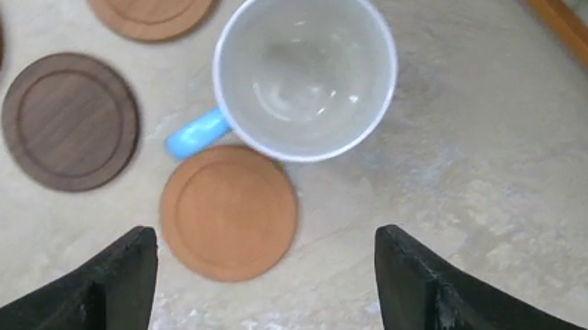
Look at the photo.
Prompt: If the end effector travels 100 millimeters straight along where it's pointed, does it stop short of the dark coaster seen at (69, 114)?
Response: yep

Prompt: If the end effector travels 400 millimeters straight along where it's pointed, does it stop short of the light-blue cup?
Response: nope

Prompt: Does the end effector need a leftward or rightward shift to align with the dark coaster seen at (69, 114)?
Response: left

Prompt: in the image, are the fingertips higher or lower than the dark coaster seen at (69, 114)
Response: lower

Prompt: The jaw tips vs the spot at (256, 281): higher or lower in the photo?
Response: higher

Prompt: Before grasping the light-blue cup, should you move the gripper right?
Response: yep

